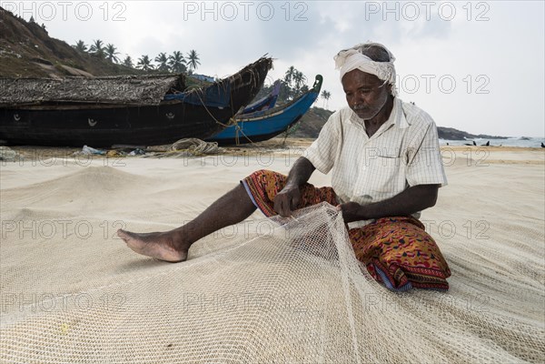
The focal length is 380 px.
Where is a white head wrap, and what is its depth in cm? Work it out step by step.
Position in the image: (366, 64)
Edges: (337, 54), (394, 73)
Apparent size = √((394 - 337)² + (73 - 54)²) = 60 px
Physical size ≈ 19.8 cm
Depth = focal length · physical size / apparent size = 380 · 19.8 / 60 = 125.4 cm
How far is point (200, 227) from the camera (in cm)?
127.9
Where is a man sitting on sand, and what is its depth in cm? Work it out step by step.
Position in the image: (361, 182)
Edges: (134, 250), (440, 152)
Apparent size = √((440 - 134)² + (250 - 152)²) = 321 px
Physical size ≈ 107.7 cm
Depth = focal length · physical size / apparent size = 380 · 107.7 / 321 = 127.5 cm
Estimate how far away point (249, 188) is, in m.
1.299
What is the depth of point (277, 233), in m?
1.265
